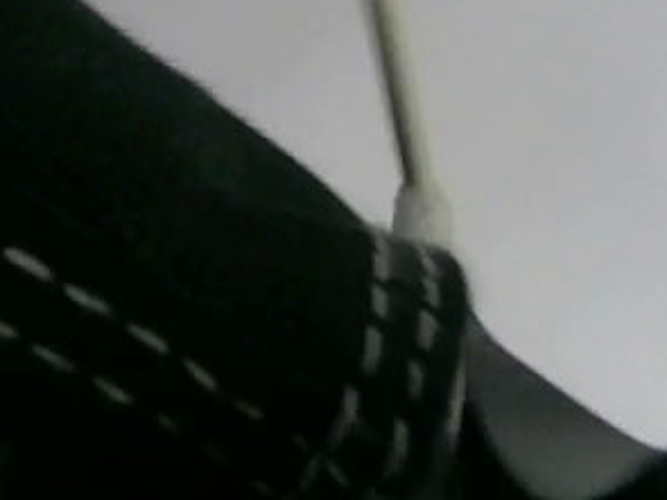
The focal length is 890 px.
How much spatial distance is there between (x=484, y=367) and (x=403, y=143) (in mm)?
313

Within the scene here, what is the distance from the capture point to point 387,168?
0.417 m

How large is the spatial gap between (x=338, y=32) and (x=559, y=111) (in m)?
0.114

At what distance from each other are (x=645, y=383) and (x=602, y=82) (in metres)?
0.189

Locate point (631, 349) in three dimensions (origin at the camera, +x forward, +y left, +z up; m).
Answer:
(0.490, -0.166, -0.055)

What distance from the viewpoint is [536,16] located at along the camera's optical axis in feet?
1.274

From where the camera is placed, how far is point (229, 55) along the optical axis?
38.0 centimetres

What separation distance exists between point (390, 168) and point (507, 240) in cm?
7.5

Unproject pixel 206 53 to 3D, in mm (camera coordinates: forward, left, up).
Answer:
(379, 54, 84)

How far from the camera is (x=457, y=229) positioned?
438 millimetres

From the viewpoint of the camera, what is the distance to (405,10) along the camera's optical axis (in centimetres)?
37.9

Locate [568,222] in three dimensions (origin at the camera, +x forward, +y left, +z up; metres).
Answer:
(0.444, -0.119, 0.014)

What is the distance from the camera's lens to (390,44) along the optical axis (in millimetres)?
386

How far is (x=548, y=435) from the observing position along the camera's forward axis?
3.33 inches

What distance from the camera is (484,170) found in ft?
1.389

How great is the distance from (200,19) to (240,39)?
0.019 meters

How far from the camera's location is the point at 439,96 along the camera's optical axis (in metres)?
0.402
